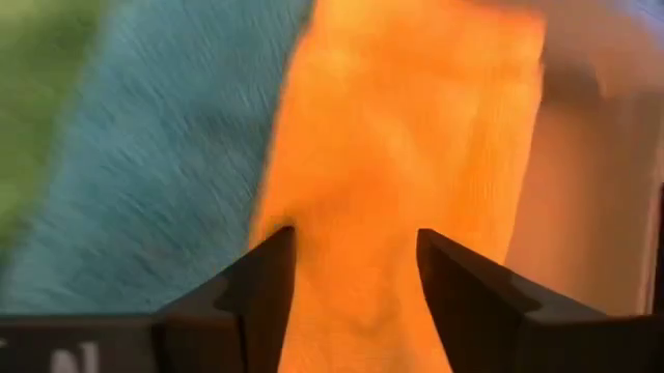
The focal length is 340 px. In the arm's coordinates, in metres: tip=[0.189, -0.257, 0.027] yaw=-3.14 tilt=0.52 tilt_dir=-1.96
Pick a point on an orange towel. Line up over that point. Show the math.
Orange towel: pixel (357, 310)
Where the gripper would land: (362, 243)
Gap right in the picture ≈ -0.004 m
Gap up in the picture ≈ -0.018 m
Picture right, in the arm's axes = (cos(yaw), sin(yaw)) = (cos(-3.14), sin(-3.14)) = (-1.000, -0.002)
Picture up, in the arm's axes = (-sin(yaw), cos(yaw)) = (0.002, -1.000)
Move = gap right × picture right + gap up × picture up = -0.004 × (-1.000, -0.002) + (-0.018) × (0.002, -1.000) = (0.004, 0.018) m
Goal = tip + move = (0.189, -0.257) + (0.004, 0.018) = (0.193, -0.239) m
Length of the move = √(0.004² + 0.018²) = 0.018 m
Lined up before the move (within 0.02 m)? 0.018 < 0.02, so yes
